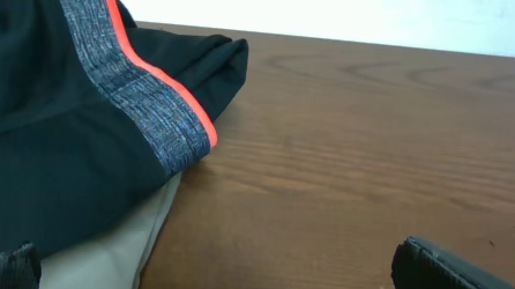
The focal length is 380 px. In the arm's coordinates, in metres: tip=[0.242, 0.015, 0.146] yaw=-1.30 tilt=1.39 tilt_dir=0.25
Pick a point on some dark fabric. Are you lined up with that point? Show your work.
Dark fabric: pixel (39, 163)
Where the gripper would land, going straight down: below the picture
Error right in the picture ≈ -0.086 m
Error up in the picture ≈ 0.086 m
Picture right, in the arm's axes = (cos(yaw), sin(yaw)) = (cos(-1.30), sin(-1.30)) = (0.267, -0.964)
Picture up, in the arm's axes = (-sin(yaw), cos(yaw)) = (0.964, 0.267)
Move = error right × picture right + error up × picture up = -0.086 × (0.267, -0.964) + 0.086 × (0.964, 0.267) = (0.060, 0.106) m
Target = tip + move = (0.242, 0.015) + (0.060, 0.106) = (0.302, 0.121) m
Distance to move = √(0.060² + 0.106²) = 0.122 m
Lined up (within 0.02 m)? 0.122 ≥ 0.02, so no
